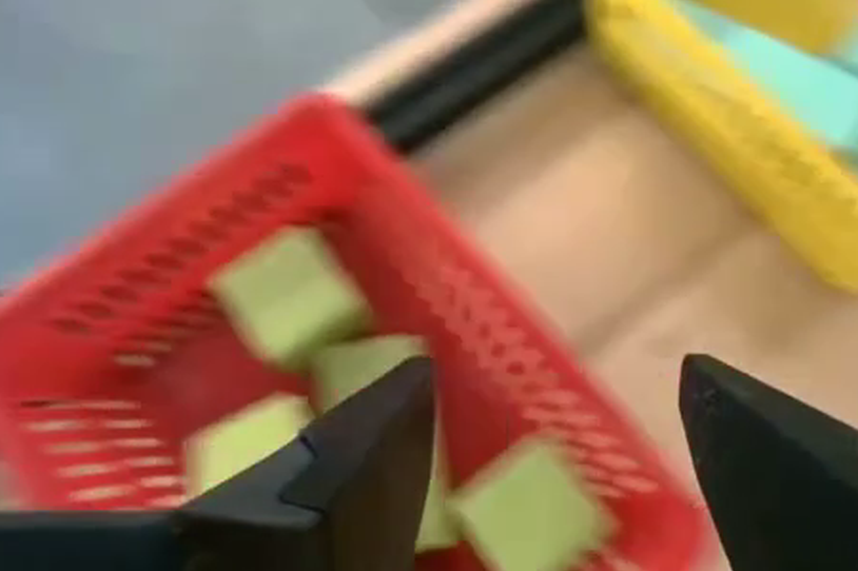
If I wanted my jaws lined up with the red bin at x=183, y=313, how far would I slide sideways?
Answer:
left: 11.0 centimetres
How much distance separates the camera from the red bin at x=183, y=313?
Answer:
18.8 centimetres
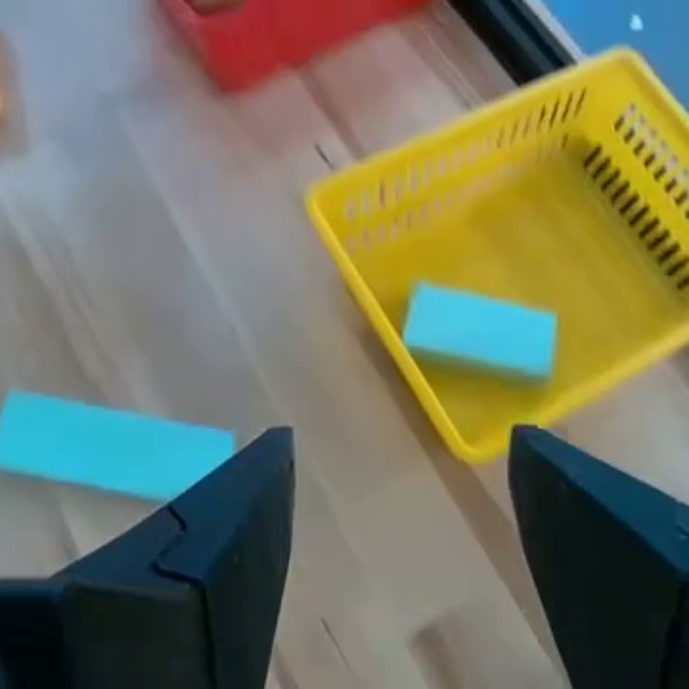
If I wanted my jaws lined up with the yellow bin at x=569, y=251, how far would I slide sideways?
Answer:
right: 8.9 centimetres
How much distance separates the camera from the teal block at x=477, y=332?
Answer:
24.9 centimetres
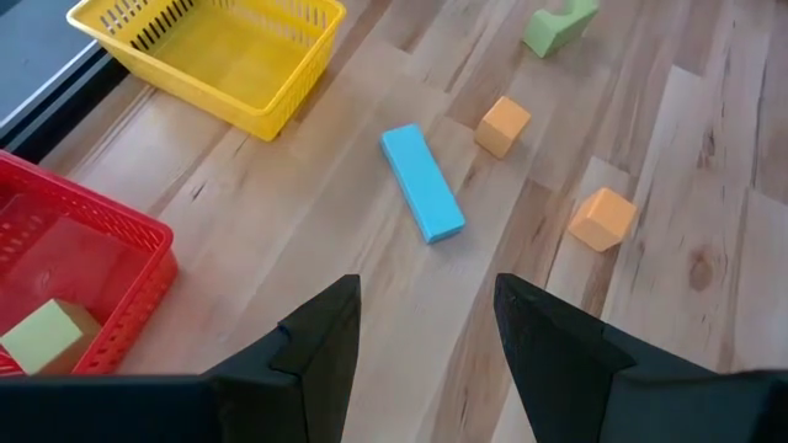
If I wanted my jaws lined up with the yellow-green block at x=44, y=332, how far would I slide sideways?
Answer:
left: 20.2 centimetres
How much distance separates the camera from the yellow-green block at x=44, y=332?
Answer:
21.5 centimetres
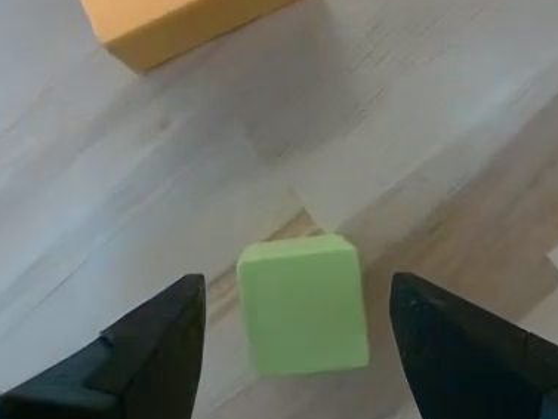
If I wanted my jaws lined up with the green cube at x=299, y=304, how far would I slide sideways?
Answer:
left: 0.1 centimetres
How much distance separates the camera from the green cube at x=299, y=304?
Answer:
11.3 centimetres
